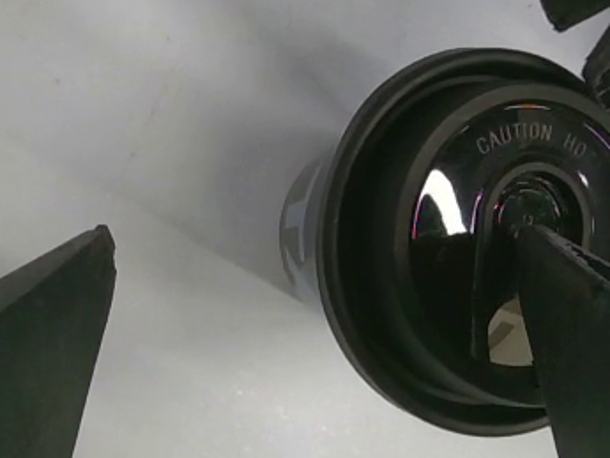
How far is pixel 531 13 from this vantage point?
0.897ft

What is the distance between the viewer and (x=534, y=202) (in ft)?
0.485

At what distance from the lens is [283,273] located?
0.244m

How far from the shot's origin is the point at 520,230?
146 millimetres

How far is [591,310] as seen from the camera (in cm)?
10.7

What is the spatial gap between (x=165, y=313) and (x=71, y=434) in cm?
10.4

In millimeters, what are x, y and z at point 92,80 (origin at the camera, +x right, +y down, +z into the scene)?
(-70, -49, 226)

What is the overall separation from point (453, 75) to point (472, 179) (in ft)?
0.088

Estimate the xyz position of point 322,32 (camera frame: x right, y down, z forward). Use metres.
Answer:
(0.007, -0.072, 0.249)

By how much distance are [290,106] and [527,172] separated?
0.383 ft

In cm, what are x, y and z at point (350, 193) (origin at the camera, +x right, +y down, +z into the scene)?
(1.0, -0.8, 14.8)

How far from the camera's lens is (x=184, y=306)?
235mm

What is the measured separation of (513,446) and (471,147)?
0.167m

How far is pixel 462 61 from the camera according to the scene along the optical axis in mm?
155

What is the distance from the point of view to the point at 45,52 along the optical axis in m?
0.222

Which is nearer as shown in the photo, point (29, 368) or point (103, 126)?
point (29, 368)

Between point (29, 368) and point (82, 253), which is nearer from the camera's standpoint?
point (29, 368)

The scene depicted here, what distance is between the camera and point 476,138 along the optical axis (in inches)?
5.70

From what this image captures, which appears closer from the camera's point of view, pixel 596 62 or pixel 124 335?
pixel 596 62

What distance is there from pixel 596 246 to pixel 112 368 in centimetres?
15.4

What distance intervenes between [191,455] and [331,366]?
0.055 meters

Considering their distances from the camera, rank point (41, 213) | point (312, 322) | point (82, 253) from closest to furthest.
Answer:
point (82, 253), point (41, 213), point (312, 322)

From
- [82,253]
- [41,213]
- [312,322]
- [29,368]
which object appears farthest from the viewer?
[312,322]
